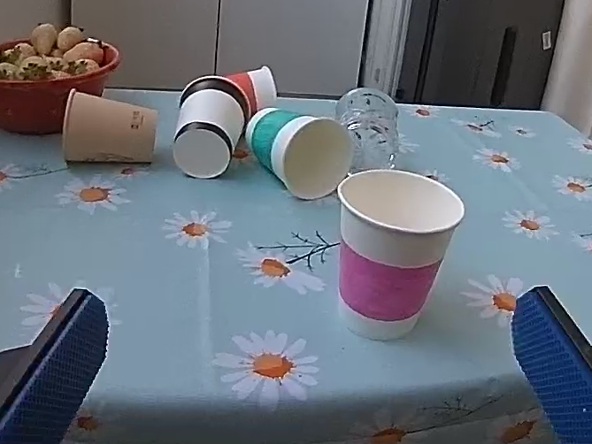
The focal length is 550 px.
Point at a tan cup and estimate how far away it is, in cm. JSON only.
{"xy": [108, 128], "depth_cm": 47.7}
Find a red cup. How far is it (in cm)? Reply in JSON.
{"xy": [248, 83], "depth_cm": 58.5}
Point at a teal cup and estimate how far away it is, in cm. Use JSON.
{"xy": [301, 152], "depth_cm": 47.3}
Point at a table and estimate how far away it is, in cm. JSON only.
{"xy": [149, 264], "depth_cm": 37.4}
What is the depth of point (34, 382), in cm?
7.7
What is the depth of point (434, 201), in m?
0.335
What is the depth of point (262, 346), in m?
0.315
